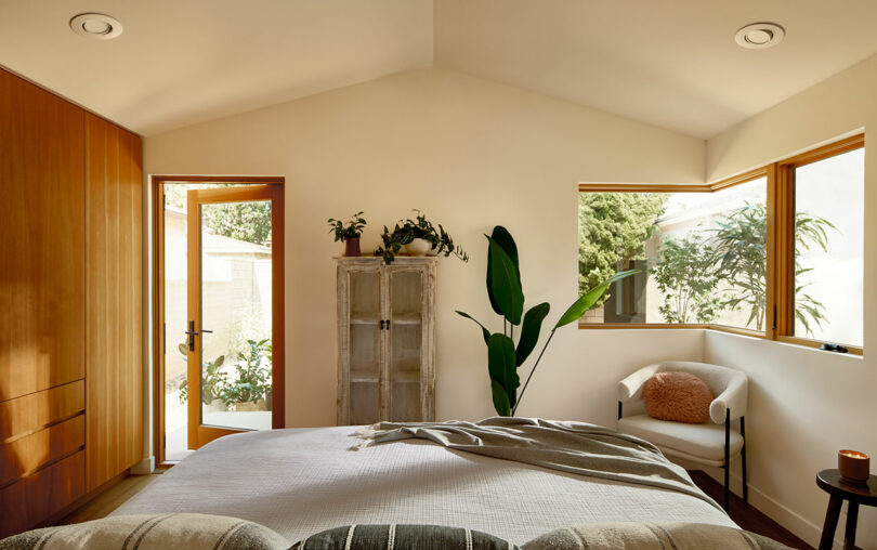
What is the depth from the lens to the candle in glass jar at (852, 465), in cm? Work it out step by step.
Opposite edges: (854, 450), (854, 484)
True span parallel to the image plane ~ 13.6 cm
Span in the image = 484 - 450 = 34 px
Focal length ~ 470 px
Distance = focal length * true span / span in the image = 470 * 13.6 / 34 = 188.0 cm
